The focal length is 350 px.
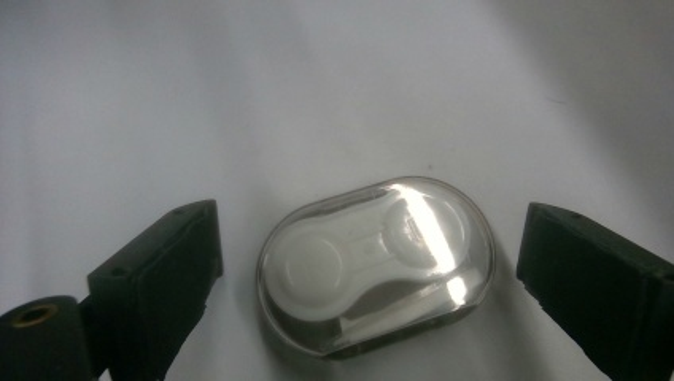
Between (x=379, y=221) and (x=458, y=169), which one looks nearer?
(x=379, y=221)

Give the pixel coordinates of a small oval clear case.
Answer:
(375, 265)

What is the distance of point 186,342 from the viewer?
3.98 inches

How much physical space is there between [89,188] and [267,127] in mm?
65

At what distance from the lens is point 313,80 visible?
13.2 centimetres

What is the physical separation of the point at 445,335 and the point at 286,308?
48 millimetres

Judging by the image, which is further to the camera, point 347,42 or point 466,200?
point 347,42

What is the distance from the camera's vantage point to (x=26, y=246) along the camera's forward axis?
4.44 inches

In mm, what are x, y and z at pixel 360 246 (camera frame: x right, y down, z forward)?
(6, 15, 91)

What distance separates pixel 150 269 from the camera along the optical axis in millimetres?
60

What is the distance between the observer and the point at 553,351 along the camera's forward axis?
9.8 cm

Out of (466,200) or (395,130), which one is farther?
(395,130)

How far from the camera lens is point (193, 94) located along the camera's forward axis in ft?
0.430

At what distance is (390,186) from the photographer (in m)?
0.099

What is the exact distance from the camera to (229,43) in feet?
0.455

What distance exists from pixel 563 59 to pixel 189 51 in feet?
0.480

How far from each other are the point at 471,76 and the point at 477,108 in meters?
0.014

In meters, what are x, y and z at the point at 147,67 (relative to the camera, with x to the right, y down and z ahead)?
(-0.075, -0.049, 0.136)
